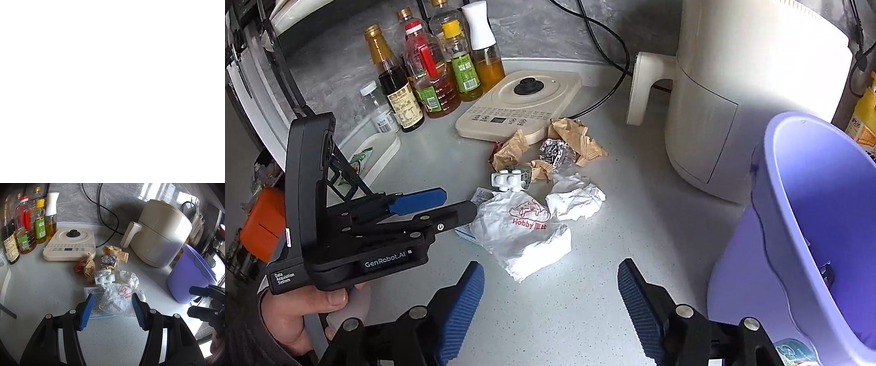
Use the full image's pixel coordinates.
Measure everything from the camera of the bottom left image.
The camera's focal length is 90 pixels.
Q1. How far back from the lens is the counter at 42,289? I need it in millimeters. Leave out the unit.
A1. 149

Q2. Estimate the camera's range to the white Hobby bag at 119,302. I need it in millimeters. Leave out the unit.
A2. 145

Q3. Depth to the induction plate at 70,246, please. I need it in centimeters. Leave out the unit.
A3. 23.7

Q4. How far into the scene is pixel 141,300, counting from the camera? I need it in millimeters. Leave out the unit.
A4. 165

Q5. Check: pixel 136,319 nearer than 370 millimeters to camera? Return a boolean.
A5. True

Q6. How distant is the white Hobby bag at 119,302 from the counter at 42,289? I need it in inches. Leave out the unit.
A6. 6.9

